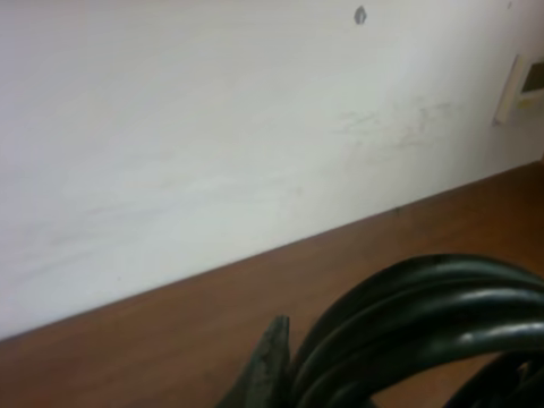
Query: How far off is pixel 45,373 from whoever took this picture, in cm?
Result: 43.2 cm
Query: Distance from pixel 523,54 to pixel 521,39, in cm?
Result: 3.1 cm
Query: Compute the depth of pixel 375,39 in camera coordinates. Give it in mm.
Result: 464 mm
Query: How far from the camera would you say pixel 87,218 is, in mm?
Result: 437 mm
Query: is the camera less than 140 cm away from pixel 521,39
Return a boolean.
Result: true
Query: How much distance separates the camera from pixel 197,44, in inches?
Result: 15.2 in
